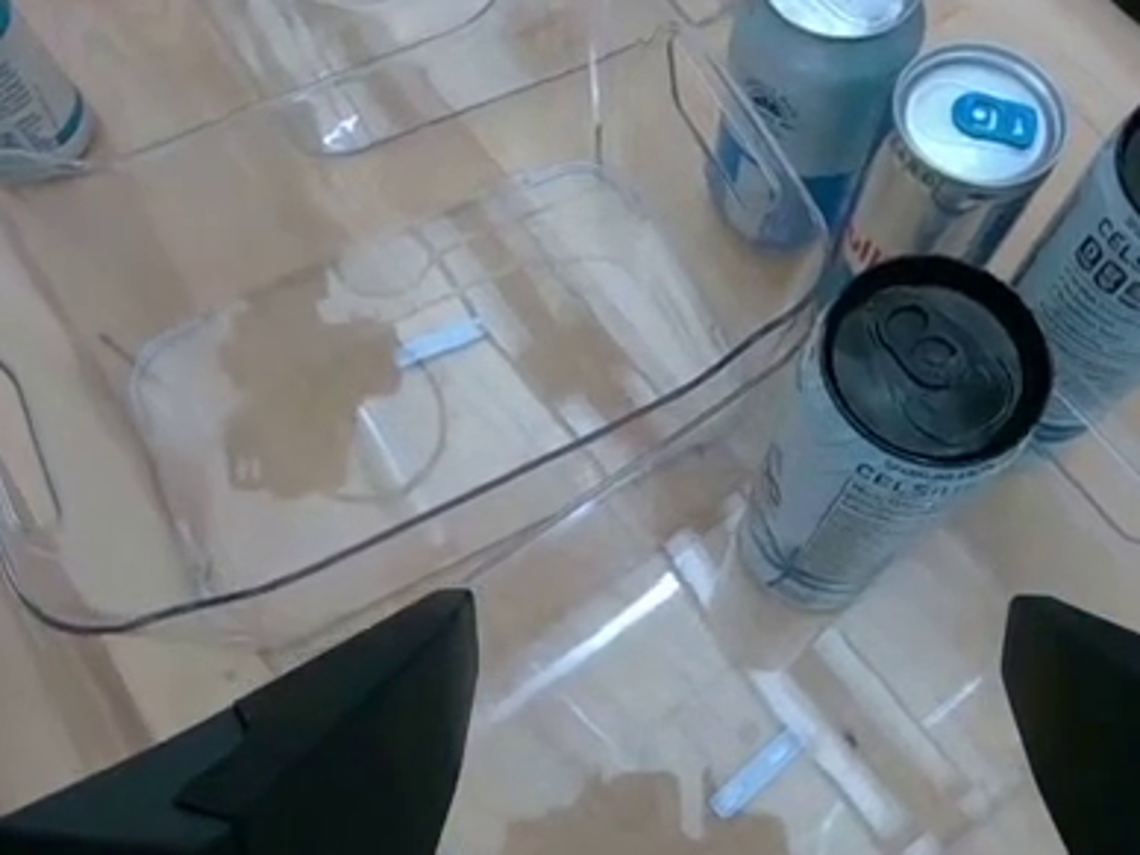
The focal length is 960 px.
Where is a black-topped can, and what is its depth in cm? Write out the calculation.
Position in the image: (924, 365)
Edge pixels: (806, 344), (948, 509)
Span in pixels = sqrt((948 - 806)^2 + (509 - 344)^2) = 218 px
Physical span: about 5.2 cm
Distance = focal length * physical span / span in pixels = 960 * 5.2 / 218 = 22.9 cm
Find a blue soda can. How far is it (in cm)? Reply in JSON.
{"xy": [832, 13], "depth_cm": 30.4}
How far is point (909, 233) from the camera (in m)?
0.30
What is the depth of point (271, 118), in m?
0.43
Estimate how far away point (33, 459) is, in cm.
37.2
